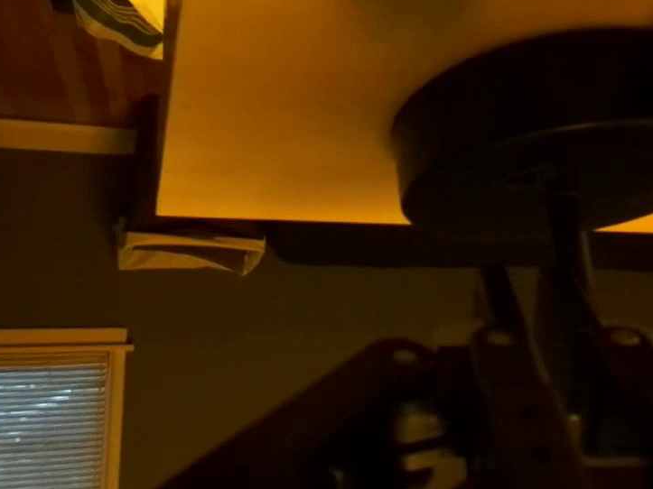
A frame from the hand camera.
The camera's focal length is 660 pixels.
Taking 500 cm as the threshold, is the surface at x=4, y=296 beyond it from the camera? Answer yes or no. No.
Depth reading at the surface at x=413, y=131? Approximately 23.3 cm.
Estimate the camera's range to the surface at x=604, y=118. Approximately 18.9 cm.
The surface at x=543, y=216 or the surface at x=27, y=75, farther from camera? The surface at x=27, y=75.
As seen in the photo, which lies farther from the camera: the surface at x=437, y=115 or the surface at x=6, y=19? The surface at x=6, y=19.
What is the true 3D distance from the surface at x=543, y=216 to the surface at x=4, y=296? Approximately 221.3 cm.
need distance the surface at x=27, y=75 to the surface at x=413, y=131 Approximately 193.1 cm.
